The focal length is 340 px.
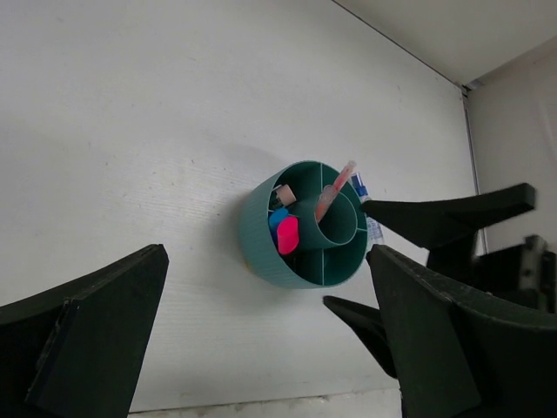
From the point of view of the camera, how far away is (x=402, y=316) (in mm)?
112

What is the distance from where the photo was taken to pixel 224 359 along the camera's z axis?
38.9 cm

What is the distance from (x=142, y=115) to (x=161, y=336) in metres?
0.253

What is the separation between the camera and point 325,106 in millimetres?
582

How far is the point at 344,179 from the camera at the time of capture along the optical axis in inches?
13.82

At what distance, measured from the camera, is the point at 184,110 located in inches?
17.05

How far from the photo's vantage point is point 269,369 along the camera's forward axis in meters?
0.415

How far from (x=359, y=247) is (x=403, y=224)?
14.1 centimetres

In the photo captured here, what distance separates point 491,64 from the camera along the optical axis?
2.723 feet

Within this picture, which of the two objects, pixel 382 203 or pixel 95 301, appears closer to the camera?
pixel 95 301

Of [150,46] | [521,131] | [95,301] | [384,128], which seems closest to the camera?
[95,301]

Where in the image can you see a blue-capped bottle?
(359,185)

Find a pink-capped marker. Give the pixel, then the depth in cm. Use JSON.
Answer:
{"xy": [288, 233], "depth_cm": 33.7}

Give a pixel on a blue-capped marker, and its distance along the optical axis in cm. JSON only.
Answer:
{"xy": [277, 219], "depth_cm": 34.8}

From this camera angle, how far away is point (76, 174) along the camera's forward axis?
34.9 cm

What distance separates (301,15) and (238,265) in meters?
0.463

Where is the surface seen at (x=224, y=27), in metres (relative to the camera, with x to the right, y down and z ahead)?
(-0.084, -0.276, 0.501)

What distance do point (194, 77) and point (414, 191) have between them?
0.455 metres

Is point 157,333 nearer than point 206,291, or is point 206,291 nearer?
point 157,333

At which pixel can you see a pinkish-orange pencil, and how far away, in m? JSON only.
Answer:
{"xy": [335, 189], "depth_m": 0.357}

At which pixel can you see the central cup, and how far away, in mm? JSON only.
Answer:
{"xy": [343, 228], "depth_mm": 395}

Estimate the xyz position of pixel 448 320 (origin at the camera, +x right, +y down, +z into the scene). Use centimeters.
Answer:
(4.0, 2.6, 8.1)
